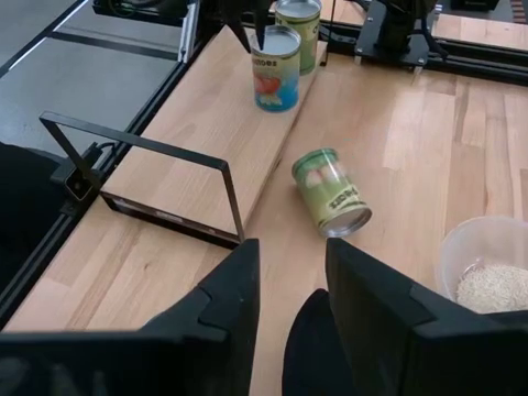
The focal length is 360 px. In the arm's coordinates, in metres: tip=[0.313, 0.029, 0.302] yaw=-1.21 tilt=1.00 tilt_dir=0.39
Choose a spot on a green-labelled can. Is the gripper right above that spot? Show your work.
Green-labelled can: pixel (341, 212)
Going straight down, the gripper lands at: (286, 384)
Offset right in the picture ≈ 0.071 m
Offset up in the picture ≈ 0.182 m
Picture right, in the arm's axes = (cos(yaw), sin(yaw)) = (cos(-1.21), sin(-1.21)) = (0.353, -0.936)
Picture up, in the arm's axes = (-sin(yaw), cos(yaw)) = (0.936, 0.353)
Move = offset right · picture right + offset up · picture up = 0.071 · (0.353, -0.936) + 0.182 · (0.936, 0.353) = (0.195, -0.002) m
Target = tip + move = (0.313, 0.029) + (0.195, -0.002) = (0.508, 0.027) m
Length of the move = √(0.195² + (-0.002)²) = 0.195 m
Lined up (within 0.02 m)? 0.195 ≥ 0.02, so no
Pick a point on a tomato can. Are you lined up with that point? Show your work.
Tomato can: pixel (275, 58)
Going straight down, the gripper lands at: (286, 384)
Offset right in the picture ≈ -0.001 m
Offset up in the picture ≈ 0.363 m
Picture right, in the arm's axes = (cos(yaw), sin(yaw)) = (cos(-1.21), sin(-1.21)) = (0.353, -0.936)
Picture up, in the arm's axes = (-sin(yaw), cos(yaw)) = (0.936, 0.353)
Move = offset right · picture right + offset up · picture up = -0.001 · (0.353, -0.936) + 0.363 · (0.936, 0.353) = (0.339, 0.129) m
Target = tip + move = (0.313, 0.029) + (0.339, 0.129) = (0.652, 0.158) m
Length of the move = √(0.339² + 0.129²) = 0.363 m
Lined up (within 0.02 m)? 0.363 ≥ 0.02, so no
